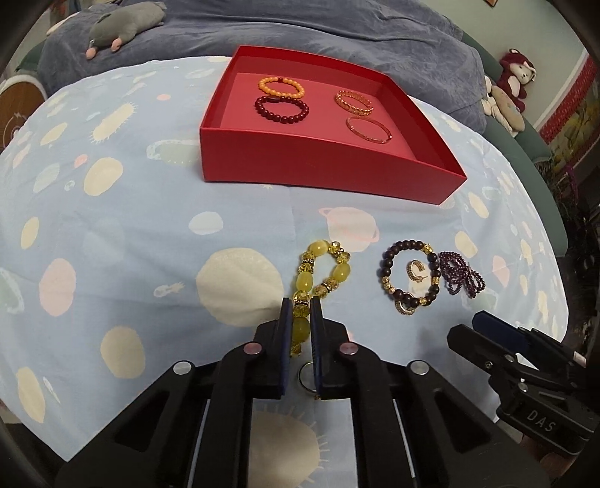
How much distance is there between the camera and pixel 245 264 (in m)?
0.14

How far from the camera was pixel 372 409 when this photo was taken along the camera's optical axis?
0.154 feet

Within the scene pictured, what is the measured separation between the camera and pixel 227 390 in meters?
0.05

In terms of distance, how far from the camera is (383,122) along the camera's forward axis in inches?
10.89

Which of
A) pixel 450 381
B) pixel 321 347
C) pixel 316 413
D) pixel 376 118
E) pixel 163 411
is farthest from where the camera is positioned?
pixel 376 118

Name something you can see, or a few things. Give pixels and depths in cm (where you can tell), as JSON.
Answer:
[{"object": "thin rose bangle", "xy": [369, 130]}, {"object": "gold chain bangle", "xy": [354, 102]}, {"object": "orange bead bracelet", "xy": [281, 85]}, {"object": "dark red bead bracelet", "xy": [281, 109]}, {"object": "yellow bead bracelet", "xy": [319, 280]}, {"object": "table", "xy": [113, 244], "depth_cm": 12.2}]

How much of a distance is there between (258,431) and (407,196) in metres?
0.22

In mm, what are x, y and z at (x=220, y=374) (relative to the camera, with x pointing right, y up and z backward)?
(-25, -40, -60)

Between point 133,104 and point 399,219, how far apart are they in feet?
1.09

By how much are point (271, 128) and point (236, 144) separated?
0.09m

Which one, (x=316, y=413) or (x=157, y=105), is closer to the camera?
(x=316, y=413)

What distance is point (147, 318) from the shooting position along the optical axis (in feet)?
0.36

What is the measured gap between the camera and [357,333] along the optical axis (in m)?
0.14

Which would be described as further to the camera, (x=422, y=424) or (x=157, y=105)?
(x=157, y=105)

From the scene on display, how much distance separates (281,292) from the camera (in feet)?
0.45

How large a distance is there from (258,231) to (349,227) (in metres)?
0.07

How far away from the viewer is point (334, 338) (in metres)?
0.09

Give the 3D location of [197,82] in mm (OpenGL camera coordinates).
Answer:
(-141, 221, -235)
